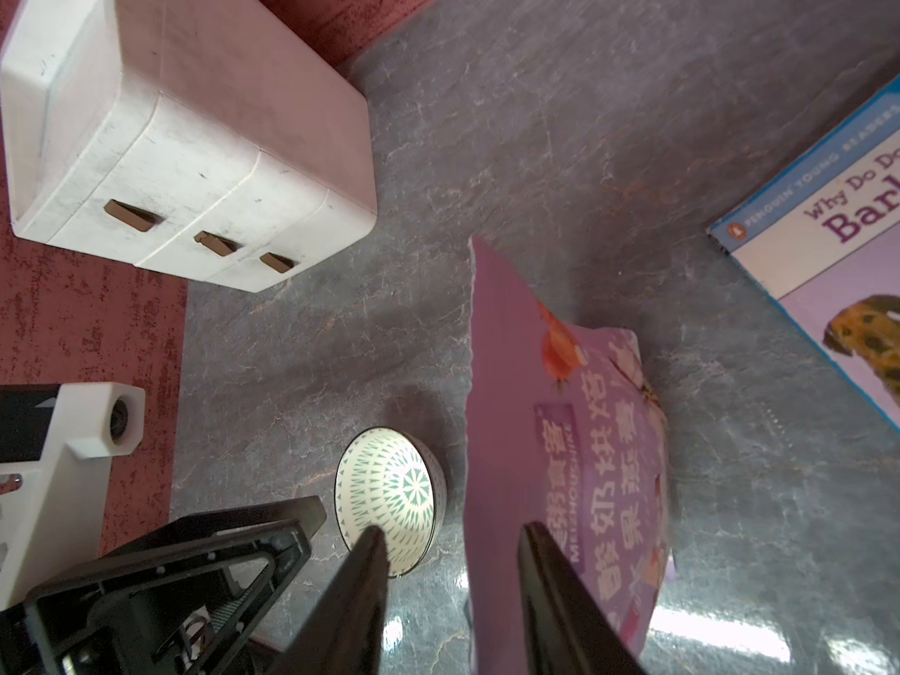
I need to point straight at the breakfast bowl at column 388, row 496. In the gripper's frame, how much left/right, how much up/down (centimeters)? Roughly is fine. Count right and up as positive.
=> [-6, -22]
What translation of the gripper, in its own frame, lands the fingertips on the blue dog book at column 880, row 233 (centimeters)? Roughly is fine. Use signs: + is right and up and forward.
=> [26, 4, 16]
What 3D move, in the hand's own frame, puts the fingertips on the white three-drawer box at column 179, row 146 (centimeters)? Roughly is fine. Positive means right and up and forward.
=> [-22, 8, 27]
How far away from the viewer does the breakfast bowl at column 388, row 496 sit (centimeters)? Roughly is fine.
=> 38
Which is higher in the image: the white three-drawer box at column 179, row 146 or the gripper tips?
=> the white three-drawer box at column 179, row 146
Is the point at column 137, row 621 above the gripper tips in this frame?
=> no
